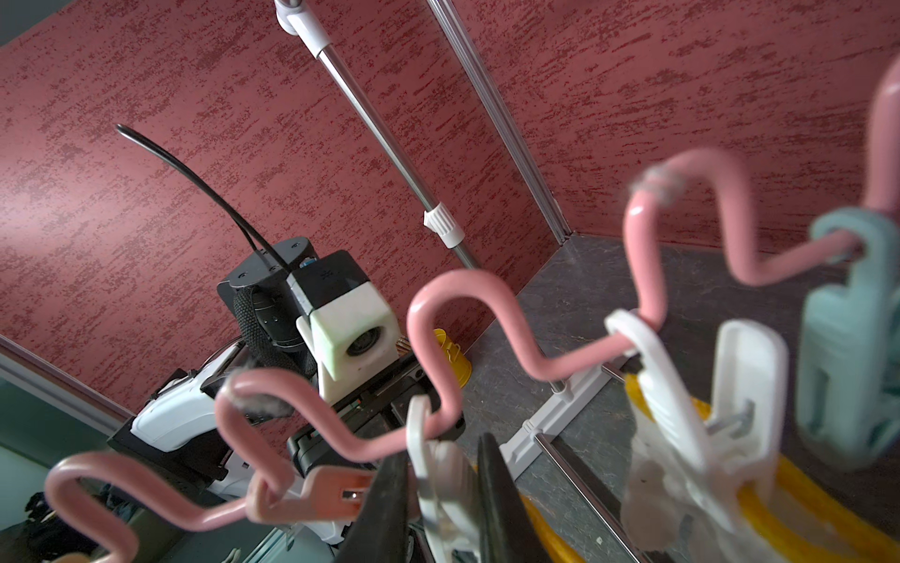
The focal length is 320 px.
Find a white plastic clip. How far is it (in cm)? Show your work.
Pixel: (438, 219)
Opposite edges: (431, 210), (456, 245)
Apparent span = √((456 − 431)² + (245 − 210)²) = 43 px
Actual span ≈ 5.1 cm
Depth = focal length × actual span ÷ apparent span = 320 × 5.1 ÷ 43 = 38.0 cm
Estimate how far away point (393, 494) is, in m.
0.071
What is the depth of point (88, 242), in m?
0.558
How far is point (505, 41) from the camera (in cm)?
66.3
